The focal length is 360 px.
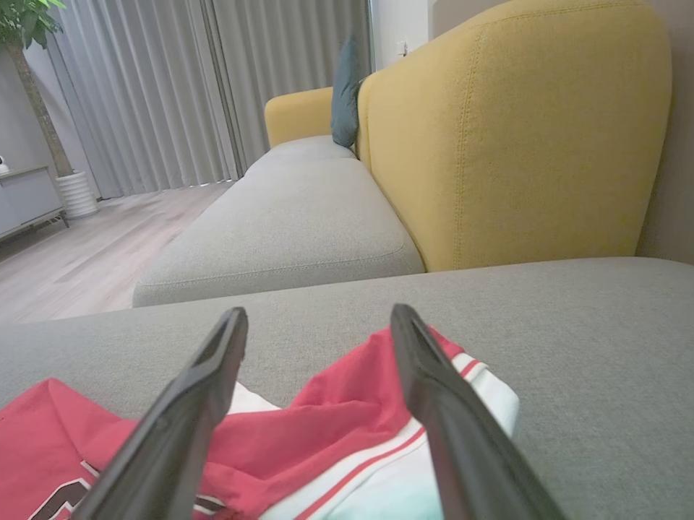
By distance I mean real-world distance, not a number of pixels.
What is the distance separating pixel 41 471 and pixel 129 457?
10.22 inches

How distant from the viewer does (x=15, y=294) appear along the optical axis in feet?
5.07

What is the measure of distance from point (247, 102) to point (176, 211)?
145.1cm

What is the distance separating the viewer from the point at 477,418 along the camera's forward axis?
7.0cm

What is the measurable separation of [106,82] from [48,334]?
395.5 cm

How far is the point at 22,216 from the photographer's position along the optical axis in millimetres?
2292

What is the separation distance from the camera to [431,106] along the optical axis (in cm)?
59.3

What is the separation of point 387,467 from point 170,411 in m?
0.14

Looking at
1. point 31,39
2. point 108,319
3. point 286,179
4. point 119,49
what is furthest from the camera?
point 119,49

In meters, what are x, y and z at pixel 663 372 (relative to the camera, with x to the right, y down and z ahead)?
(0.230, 0.082, 0.265)

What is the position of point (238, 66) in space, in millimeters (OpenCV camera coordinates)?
(-1030, -1822, 3402)

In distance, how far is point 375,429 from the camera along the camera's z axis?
20.2 centimetres

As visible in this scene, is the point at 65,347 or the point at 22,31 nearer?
the point at 65,347

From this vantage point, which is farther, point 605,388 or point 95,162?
point 95,162

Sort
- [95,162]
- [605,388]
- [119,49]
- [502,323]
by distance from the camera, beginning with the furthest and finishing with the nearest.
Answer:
[95,162], [119,49], [502,323], [605,388]

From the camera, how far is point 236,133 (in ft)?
11.82

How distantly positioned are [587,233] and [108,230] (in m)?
2.85

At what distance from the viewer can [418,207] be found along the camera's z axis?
0.71 meters

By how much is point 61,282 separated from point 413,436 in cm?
201.6

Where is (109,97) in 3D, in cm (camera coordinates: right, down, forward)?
(-234.1, -160.9, 339.3)

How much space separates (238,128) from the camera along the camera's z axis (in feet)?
11.78

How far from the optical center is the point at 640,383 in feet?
0.84

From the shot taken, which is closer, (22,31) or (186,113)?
(22,31)
